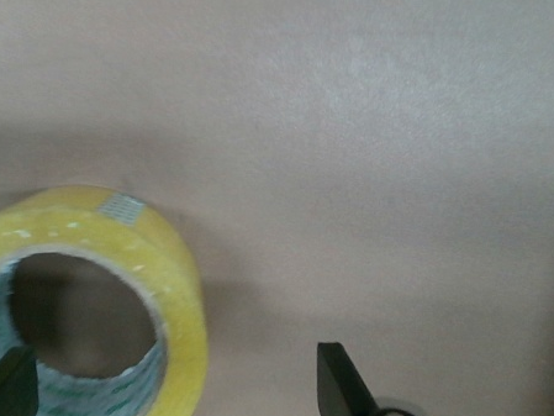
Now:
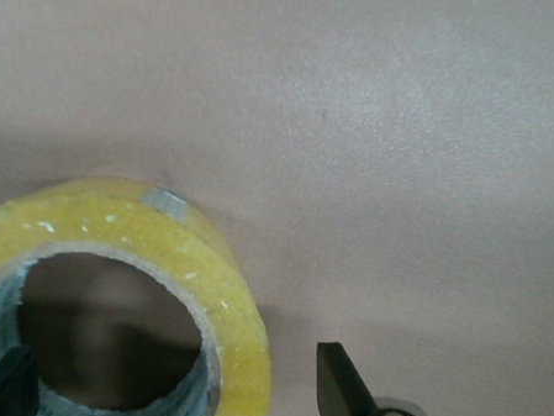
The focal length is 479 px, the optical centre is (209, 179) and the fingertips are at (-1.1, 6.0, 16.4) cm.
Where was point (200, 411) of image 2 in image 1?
[155, 374]
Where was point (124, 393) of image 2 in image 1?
[101, 362]
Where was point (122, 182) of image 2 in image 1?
[87, 191]
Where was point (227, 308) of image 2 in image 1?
[169, 292]
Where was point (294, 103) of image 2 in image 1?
[231, 117]
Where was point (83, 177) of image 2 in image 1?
[55, 187]
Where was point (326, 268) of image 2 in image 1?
[265, 253]
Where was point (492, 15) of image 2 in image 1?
[398, 34]
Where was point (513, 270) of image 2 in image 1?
[424, 247]
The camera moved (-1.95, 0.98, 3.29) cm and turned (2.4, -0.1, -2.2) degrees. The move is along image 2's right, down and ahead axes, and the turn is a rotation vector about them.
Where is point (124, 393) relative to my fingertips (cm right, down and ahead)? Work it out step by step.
In image 1: (101, 362)
Lens distortion: small
Without the rotation = (101, 362) rotated by (-2.4, 0.1, 2.2) degrees = (93, 381)
Disparity in x = 93 − 124 = -31 px
Pixels from centre = 93 − 209 = -116 px
Depth = (focal length × move right − pixels from centre × move ahead) ÷ disparity = (479 × (-1.95) − (-116) × 3.29) ÷ (-31) = (-934.05 − (-381.64)) ÷ (-31) = -552.41 ÷ (-31) = 17.8 cm
Right of the camera = (x − centre x) × depth ÷ focal length = (124 − 209) × 17.8 ÷ 479 = -3.2 cm
Down from the camera = (y − centre y) × depth ÷ focal length = (393 − 179) × 17.8 ÷ 479 = 8.0 cm
Offset = (right, down, depth) − fingertips = (-3.2, 8.0, 17.8) − (-1.1, 6.0, 16.4) = (-2.1, 2.0, 1.4) cm
Would the fingertips close on that exact spot? no
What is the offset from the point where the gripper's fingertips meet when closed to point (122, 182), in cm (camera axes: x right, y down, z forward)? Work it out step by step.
In image 1: (87, 191)
Lens distortion: small
Without the rotation = (87, 191) rotated by (-2.4, 0.1, 2.2) degrees = (87, 206)
Disparity in x = 87 − 122 = -35 px
Pixels from centre = 87 − 209 = -122 px
Depth = (focal length × move right − pixels from centre × move ahead) ÷ disparity = (479 × (-1.95) − (-122) × 3.29) ÷ (-35) = (-934.05 − (-401.38)) ÷ (-35) = -532.67 ÷ (-35) = 15.2 cm
Right of the camera = (x − centre x) × depth ÷ focal length = (122 − 209) × 15.2 ÷ 479 = -2.8 cm
Down from the camera = (y − centre y) × depth ÷ focal length = (182 − 179) × 15.2 ÷ 479 = 0.1 cm
Offset = (right, down, depth) − fingertips = (-2.8, 0.1, 15.2) − (-1.1, 6.0, 16.4) = (-1.7, -5.9, -1.2) cm
Would the fingertips close on that exact spot? no
